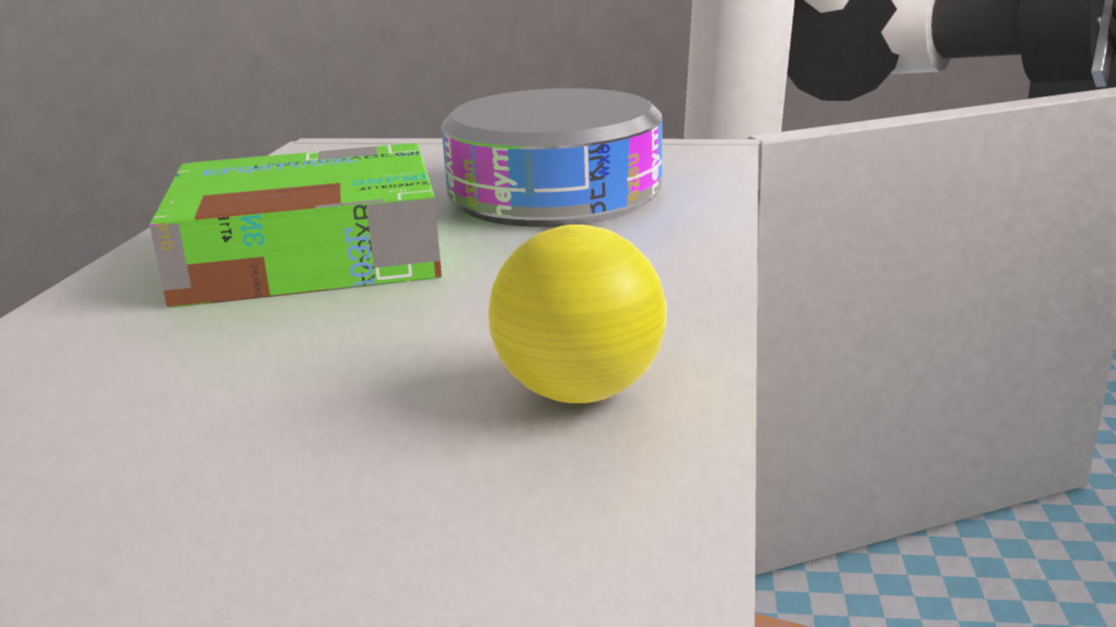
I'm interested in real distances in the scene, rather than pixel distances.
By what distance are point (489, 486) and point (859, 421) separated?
0.382 meters

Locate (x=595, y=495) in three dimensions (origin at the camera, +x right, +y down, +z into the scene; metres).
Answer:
(0.008, 0.038, 0.216)

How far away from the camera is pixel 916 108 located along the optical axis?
3157 millimetres

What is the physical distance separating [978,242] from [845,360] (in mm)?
93

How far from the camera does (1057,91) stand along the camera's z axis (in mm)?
1310

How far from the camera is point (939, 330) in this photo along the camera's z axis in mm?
553

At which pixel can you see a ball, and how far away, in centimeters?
(577, 313), 22.8 centimeters

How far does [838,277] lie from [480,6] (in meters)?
2.257

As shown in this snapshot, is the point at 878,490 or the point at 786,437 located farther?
the point at 878,490

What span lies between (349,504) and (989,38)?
22.75 inches

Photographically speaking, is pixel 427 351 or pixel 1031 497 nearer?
pixel 427 351

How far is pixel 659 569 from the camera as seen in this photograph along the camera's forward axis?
0.192 metres

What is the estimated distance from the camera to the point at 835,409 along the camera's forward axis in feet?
1.803

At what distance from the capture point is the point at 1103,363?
1.987ft

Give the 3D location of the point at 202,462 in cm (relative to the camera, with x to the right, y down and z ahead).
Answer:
(-8.0, 3.4, 23.4)

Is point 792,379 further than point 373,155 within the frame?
Yes

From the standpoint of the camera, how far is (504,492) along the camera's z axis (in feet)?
0.715

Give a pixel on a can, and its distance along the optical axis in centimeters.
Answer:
[553, 156], 36.2 centimeters

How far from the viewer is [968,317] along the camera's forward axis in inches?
21.92
